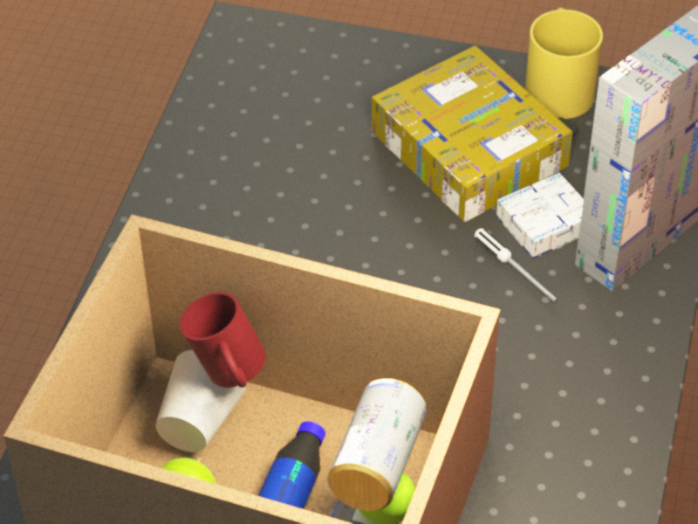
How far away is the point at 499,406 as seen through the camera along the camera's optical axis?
2013 millimetres

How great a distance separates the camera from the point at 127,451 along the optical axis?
6.470ft

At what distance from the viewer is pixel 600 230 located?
6.797 feet

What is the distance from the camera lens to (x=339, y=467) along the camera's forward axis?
1.727 meters

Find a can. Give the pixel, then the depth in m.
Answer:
(377,444), 1.736 m

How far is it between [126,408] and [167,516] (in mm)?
296

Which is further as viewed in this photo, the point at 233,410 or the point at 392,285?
the point at 233,410

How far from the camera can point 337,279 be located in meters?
1.847

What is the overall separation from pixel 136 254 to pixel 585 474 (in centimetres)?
53.2

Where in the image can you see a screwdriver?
(505,257)

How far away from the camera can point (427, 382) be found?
6.310 feet

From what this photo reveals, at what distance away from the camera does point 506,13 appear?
11.090ft

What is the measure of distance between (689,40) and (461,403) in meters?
0.504

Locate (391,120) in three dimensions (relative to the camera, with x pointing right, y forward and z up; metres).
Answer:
(0.052, 2.238, 0.173)

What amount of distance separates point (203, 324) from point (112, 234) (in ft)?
1.013

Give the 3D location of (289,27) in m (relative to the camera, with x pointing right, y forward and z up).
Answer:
(-0.080, 2.430, 0.312)

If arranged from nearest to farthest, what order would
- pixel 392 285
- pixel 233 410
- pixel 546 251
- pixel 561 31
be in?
1. pixel 392 285
2. pixel 233 410
3. pixel 546 251
4. pixel 561 31

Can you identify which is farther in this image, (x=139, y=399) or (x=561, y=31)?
(x=561, y=31)

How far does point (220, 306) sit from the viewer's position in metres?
1.916
